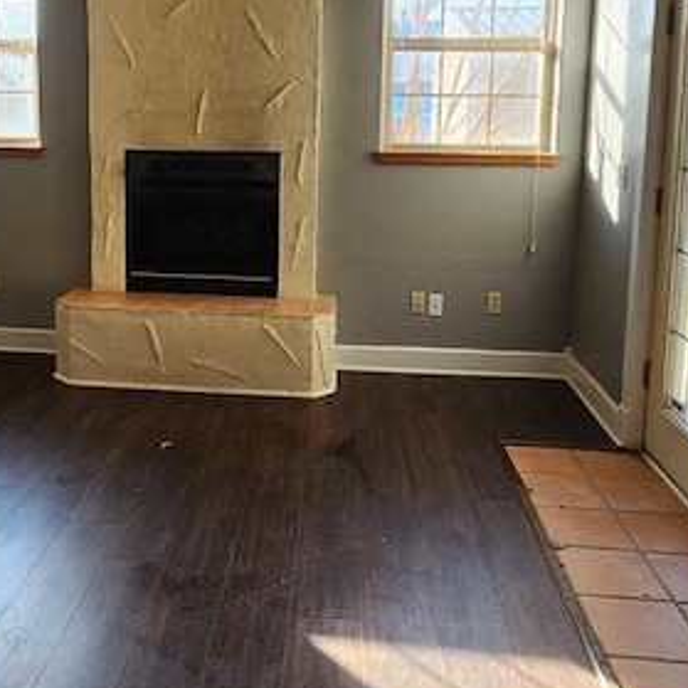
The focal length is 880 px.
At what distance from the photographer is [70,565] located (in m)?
2.62

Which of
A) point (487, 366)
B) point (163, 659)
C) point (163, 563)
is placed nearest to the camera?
point (163, 659)

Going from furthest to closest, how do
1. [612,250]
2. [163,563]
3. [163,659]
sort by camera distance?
[612,250] → [163,563] → [163,659]

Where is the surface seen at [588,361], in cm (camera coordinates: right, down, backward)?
(113, 6, -444)

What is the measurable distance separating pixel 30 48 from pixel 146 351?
1.79m

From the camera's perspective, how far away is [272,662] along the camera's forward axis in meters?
2.27

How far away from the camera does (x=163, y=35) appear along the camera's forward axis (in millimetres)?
4271

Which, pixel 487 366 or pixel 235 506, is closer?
pixel 235 506

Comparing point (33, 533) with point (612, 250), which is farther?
point (612, 250)

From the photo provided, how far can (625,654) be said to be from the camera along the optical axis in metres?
2.45

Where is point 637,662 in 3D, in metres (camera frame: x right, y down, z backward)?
(0.71, 0.78, -2.43)

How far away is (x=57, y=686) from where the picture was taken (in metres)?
2.08

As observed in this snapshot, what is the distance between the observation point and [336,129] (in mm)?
4515

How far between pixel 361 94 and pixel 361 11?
1.38 feet

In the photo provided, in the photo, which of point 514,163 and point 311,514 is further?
point 514,163

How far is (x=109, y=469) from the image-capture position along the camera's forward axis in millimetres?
3331

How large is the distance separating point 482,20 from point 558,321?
5.21 ft

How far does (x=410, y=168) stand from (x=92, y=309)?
1779 millimetres

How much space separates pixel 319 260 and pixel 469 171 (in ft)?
2.93

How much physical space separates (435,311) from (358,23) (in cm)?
155

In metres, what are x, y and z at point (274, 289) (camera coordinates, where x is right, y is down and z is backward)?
(-0.37, -0.29, -4.57)

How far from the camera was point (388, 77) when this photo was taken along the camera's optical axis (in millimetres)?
4483

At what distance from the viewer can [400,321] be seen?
15.6 feet
